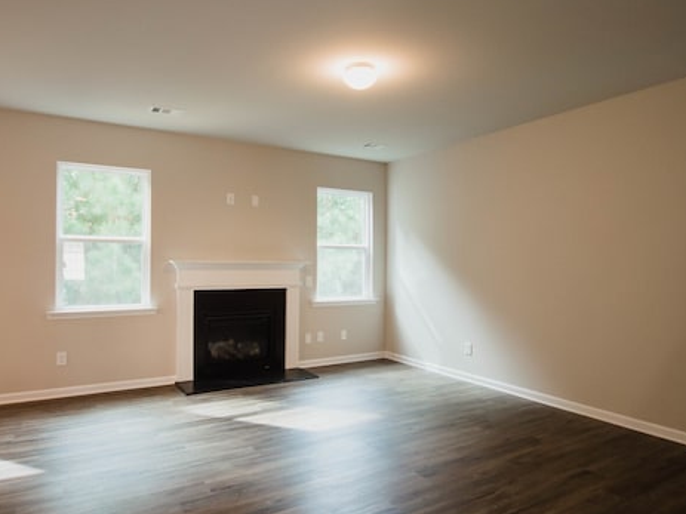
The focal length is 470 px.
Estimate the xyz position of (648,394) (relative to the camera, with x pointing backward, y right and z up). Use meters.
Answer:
(-3.79, 2.31, -1.05)

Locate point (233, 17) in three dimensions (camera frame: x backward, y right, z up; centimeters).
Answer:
(-250, -60, 132)

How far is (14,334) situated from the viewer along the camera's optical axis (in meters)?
4.00

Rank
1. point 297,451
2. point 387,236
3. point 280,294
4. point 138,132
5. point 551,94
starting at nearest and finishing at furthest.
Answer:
point 297,451 < point 551,94 < point 138,132 < point 280,294 < point 387,236

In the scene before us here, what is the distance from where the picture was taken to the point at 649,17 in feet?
8.66

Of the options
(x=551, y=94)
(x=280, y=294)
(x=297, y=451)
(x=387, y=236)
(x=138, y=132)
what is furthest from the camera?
(x=387, y=236)

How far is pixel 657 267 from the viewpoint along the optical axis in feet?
12.2

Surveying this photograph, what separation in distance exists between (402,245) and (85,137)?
3.85 m

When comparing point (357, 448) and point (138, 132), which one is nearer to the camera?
point (357, 448)

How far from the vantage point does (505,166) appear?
4821mm

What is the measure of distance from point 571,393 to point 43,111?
5.36m

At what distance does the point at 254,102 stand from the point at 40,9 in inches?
69.3

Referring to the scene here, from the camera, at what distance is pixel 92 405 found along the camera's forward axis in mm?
4007

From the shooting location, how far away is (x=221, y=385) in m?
4.69

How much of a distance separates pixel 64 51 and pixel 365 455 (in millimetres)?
3285

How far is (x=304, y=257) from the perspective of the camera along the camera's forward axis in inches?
225

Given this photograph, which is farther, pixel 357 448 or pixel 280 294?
pixel 280 294

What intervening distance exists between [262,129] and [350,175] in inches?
65.2

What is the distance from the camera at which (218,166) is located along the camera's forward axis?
509 centimetres

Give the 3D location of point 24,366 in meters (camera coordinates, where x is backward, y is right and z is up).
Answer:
(-4.04, -2.91, -1.00)

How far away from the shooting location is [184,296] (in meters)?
4.79

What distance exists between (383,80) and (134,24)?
175 cm

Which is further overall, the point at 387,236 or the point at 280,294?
the point at 387,236
